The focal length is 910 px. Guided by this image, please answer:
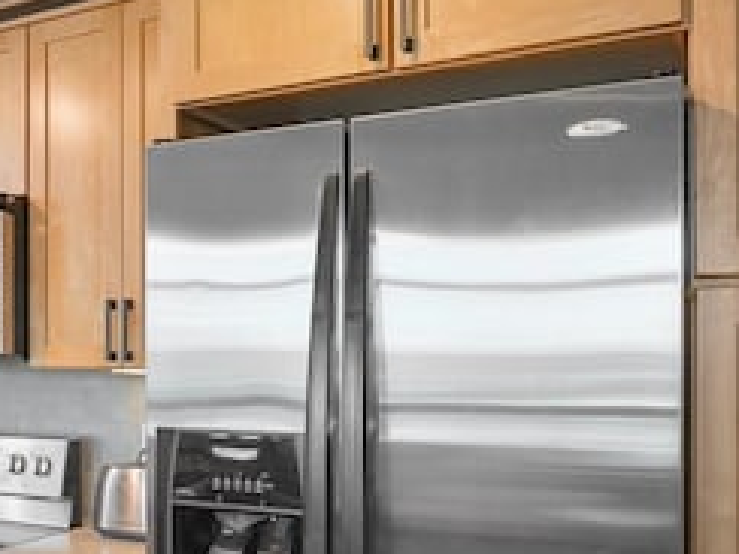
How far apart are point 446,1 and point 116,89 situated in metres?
0.98

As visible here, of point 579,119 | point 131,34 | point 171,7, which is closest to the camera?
point 579,119

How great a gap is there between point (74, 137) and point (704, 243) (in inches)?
61.0

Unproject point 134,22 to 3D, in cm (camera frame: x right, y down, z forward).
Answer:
(-60, -64, 227)

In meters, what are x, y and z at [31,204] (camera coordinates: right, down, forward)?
(-0.93, -0.20, 2.37)

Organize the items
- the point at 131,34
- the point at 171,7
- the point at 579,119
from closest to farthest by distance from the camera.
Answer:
the point at 579,119
the point at 171,7
the point at 131,34

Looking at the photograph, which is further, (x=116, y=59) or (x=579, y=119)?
(x=116, y=59)

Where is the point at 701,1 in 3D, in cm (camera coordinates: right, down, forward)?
(49, -42, 154)

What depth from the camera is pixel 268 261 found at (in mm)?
1604

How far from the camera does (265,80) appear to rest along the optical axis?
70.2 inches

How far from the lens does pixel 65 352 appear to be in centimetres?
231

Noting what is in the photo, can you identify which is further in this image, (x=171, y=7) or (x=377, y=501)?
(x=171, y=7)

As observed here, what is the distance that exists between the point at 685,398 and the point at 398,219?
51 cm

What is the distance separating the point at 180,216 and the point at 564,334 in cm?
72

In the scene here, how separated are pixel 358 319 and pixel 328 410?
0.53 ft

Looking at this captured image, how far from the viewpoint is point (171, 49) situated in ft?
6.11

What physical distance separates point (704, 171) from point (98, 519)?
1.69 metres

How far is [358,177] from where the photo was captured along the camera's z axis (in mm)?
1555

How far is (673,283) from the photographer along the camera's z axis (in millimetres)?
1394

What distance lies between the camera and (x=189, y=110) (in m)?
1.89

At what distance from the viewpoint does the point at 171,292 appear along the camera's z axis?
1.68 meters

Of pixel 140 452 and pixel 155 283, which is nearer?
pixel 155 283

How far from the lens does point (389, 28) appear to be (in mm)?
1716
